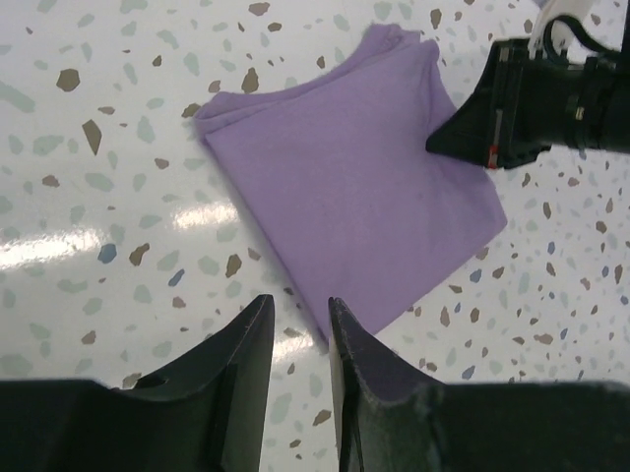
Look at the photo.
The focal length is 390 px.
the lavender cloth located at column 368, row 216 lateral side relative to the gripper - Right
estimated depth of the lavender cloth - 36 centimetres
